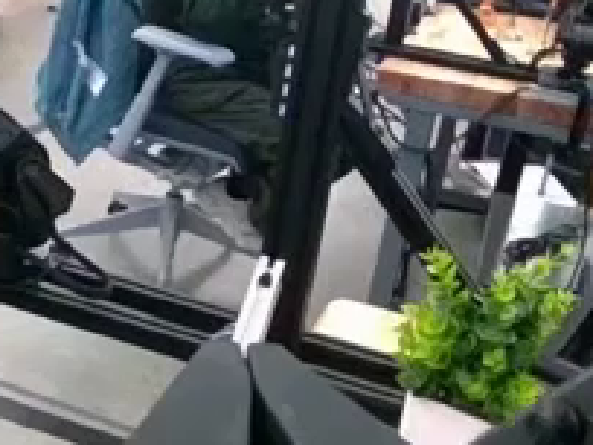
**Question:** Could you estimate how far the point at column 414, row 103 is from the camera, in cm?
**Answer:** 190 centimeters

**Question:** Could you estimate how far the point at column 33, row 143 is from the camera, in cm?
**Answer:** 76 centimeters

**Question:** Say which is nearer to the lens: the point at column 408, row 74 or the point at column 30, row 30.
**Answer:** the point at column 408, row 74

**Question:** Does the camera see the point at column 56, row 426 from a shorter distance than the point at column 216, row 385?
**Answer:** no

